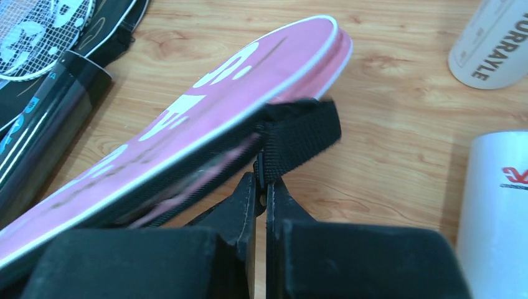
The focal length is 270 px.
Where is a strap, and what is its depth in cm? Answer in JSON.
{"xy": [301, 126], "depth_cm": 12.2}
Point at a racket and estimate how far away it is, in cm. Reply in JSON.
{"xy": [202, 140], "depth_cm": 12.6}
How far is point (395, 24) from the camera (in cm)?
33.0
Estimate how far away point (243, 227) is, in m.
0.077
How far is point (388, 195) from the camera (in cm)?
27.0
